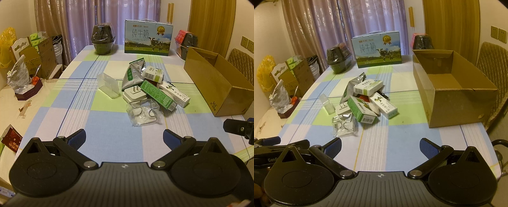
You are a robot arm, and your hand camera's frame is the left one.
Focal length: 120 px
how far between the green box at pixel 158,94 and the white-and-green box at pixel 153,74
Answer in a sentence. The straight-line distance between the green box at pixel 158,94 and the white-and-green box at pixel 153,74 is 11 centimeters.
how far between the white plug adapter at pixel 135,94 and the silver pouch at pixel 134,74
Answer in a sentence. The straight-line distance between the white plug adapter at pixel 135,94 and the silver pouch at pixel 134,74 is 10 centimeters.
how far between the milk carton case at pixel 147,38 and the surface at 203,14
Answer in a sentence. The straight-line distance between the milk carton case at pixel 147,38 and the surface at 203,14 is 56 centimeters.
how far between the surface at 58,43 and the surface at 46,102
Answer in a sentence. The straight-line distance between the surface at 58,43 and the surface at 46,102 is 129 centimeters.
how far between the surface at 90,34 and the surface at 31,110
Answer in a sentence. The straight-line distance between the surface at 90,34 and the surface at 31,110 is 124 centimeters.
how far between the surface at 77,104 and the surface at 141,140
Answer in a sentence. The straight-line distance between the surface at 77,104 and the surface at 141,140 is 23 centimeters.
